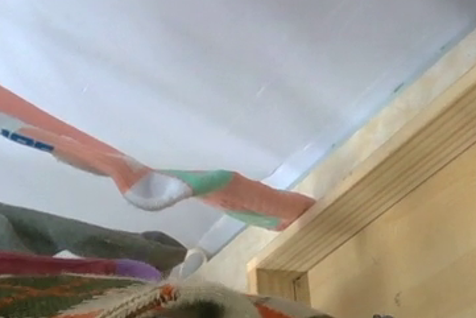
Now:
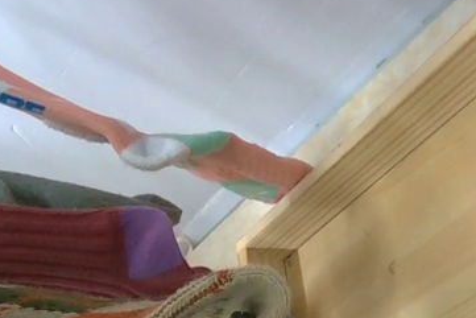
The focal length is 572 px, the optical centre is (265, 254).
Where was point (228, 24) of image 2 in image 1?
[247, 47]
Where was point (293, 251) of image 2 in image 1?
[302, 273]
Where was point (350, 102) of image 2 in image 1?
[366, 125]
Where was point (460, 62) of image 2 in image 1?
[473, 99]
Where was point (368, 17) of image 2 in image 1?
[386, 43]
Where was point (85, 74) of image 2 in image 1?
[105, 92]
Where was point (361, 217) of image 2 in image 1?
[371, 245]
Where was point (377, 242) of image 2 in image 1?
[386, 271]
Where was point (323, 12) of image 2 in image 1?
[341, 37]
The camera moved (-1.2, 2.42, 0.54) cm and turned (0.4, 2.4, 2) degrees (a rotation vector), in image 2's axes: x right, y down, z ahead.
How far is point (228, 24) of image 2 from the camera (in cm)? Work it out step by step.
Match in image 1: (247, 47)
Lens distortion: small
Without the rotation = (247, 47) rotated by (-0.4, -2.4, -2) degrees = (216, 52)
Parallax in y = 52 − 24 = 28 px
Pixels from centre = 52 − 254 = -202 px
Depth = (focal length × move down − pixels from centre × move ahead) / parallax = (572 × 2.42 − (-202) × 0.54) / 28 = (1384.24 − (-109.08)) / 28 = 1493.32 / 28 = 53.3 cm
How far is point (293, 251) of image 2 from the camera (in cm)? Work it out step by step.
Match in image 1: (302, 273)
Lens distortion: small
Without the rotation = (302, 273) rotated by (-0.4, -2.4, -2) degrees = (279, 276)
Parallax in y = 276 − 251 = 25 px
Pixels from centre = 276 − 254 = 22 px
Depth = (focal length × move down − pixels from centre × move ahead) / parallax = (572 × 2.42 − 22 × 0.54) / 25 = (1384.24 − 11.88) / 25 = 1372.36 / 25 = 54.9 cm
